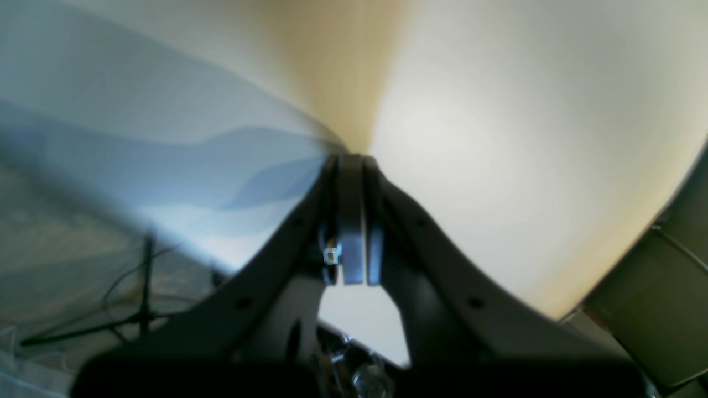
Q: Range to the surface at (160, 272) (cm)? Roughly is fine.
A: 110 cm
Q: Work out how far the surface at (106, 275) is from the camera's viewpoint. Answer in cm. Roughly is fine.
A: 101 cm
Q: For this image, is the surface at (89, 340) less than 71 cm away from the camera?
A: No
